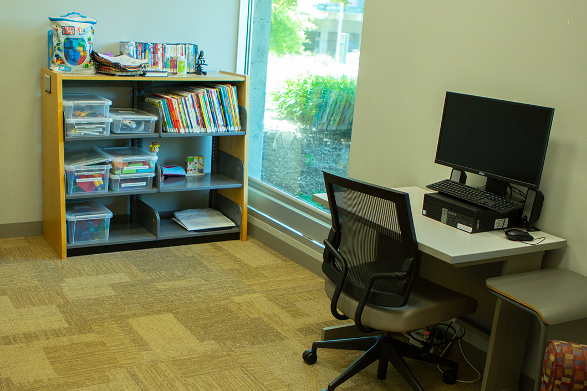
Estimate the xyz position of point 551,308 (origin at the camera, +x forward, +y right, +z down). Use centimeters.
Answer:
(257, 93, 41)

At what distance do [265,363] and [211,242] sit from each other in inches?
74.1

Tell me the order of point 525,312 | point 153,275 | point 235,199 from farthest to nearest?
point 235,199 > point 153,275 > point 525,312

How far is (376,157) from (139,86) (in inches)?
76.9

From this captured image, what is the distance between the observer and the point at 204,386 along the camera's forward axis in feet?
10.0

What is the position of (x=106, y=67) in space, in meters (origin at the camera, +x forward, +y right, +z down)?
(4.53, -1.23, -0.84)

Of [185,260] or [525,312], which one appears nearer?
[525,312]

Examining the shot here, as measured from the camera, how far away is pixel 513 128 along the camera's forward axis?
3.06 meters

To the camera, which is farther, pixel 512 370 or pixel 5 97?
pixel 5 97

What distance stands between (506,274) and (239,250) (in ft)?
7.60

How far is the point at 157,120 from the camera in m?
4.72

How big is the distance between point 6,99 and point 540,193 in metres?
3.42

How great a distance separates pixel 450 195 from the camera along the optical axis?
10.7 ft

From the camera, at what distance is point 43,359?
10.3ft

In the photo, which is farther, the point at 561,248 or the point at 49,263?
the point at 49,263

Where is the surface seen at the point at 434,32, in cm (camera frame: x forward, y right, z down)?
(361, 70, -82)

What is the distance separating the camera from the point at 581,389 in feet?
7.50

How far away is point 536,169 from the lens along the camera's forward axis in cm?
295

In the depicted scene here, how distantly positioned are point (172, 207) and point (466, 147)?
2.74 m

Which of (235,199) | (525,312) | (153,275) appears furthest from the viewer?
(235,199)

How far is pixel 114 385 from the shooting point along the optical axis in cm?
299

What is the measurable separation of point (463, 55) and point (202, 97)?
199 centimetres

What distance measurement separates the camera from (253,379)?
3.15 m
